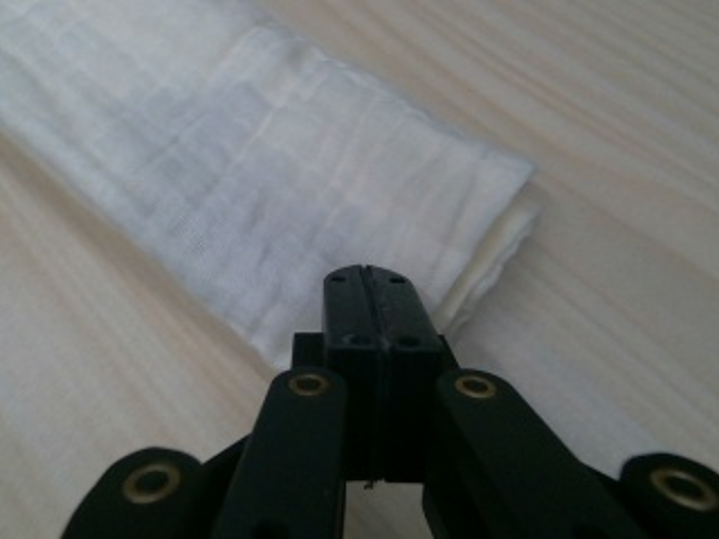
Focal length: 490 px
[request] Now find how far the surface at (412, 192) is from the cloth @ (210, 169). Reply in plain English.
[reply] It comes to 5.1cm.
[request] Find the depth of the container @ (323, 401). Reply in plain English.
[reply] I don't see the container anywhere in the frame.
